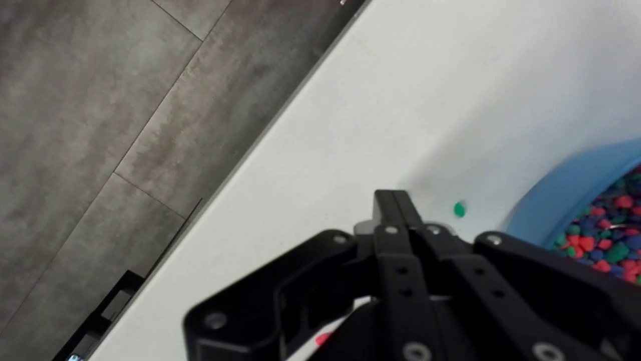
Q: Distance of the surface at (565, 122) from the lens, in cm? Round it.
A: Somewhere near 19cm.
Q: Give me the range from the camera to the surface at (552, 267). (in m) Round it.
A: It's roughly 0.11m from the lens.
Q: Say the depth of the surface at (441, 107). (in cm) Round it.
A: I'd say 19cm.
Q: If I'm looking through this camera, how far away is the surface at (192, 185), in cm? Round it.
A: Close to 109cm.
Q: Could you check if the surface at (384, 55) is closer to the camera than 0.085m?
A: No.
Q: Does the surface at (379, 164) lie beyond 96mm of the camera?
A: Yes.
